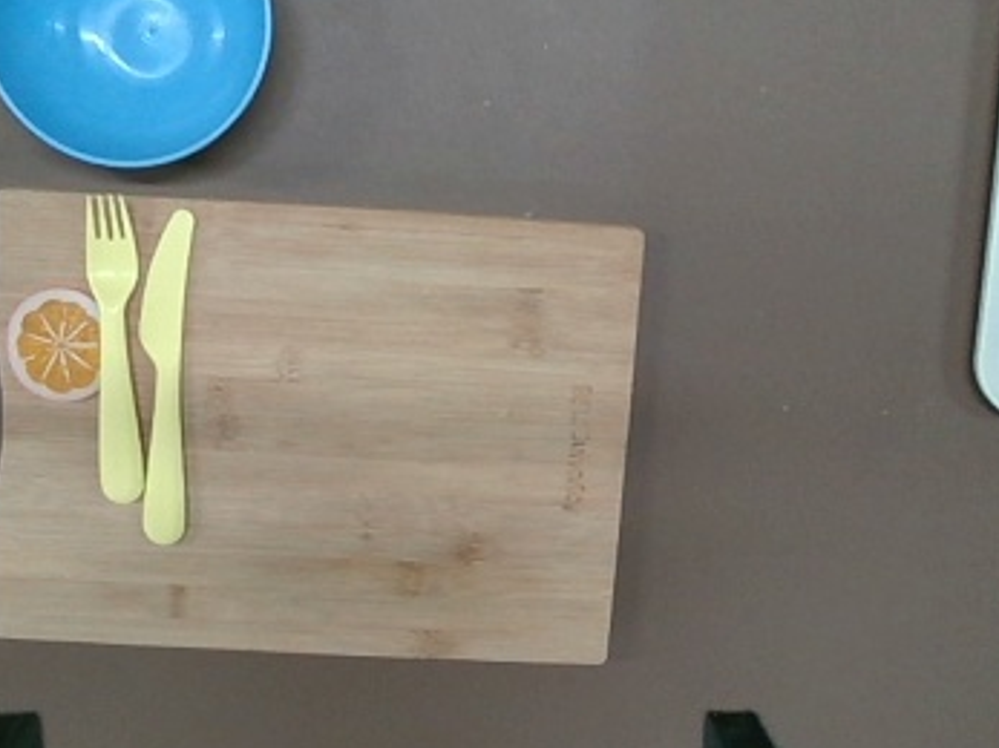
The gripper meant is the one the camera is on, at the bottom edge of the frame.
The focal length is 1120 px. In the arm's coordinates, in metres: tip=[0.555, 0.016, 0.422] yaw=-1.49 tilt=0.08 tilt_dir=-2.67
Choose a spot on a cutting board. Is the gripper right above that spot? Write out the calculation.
Cutting board: at (352, 447)
Spot straight below the gripper: (400, 302)
Error right in the image: about -0.027 m
Error up in the image: about -0.076 m
Image right, in the arm's axes = (cos(yaw), sin(yaw)) = (cos(-1.49), sin(-1.49)) = (0.081, -0.997)
Image up, in the arm's axes = (-sin(yaw), cos(yaw)) = (0.997, 0.081)
Move = error right * image right + error up * image up = -0.027 * (0.081, -0.997) + (-0.076) * (0.997, 0.081) = (-0.078, 0.021) m
Goal = tip + move = (0.555, 0.016) + (-0.078, 0.021) = (0.477, 0.037) m
Distance to move = sqrt((-0.078)^2 + 0.021^2) = 0.081 m
Lined up (within 0.02 m)? 0.081 >= 0.02, so no
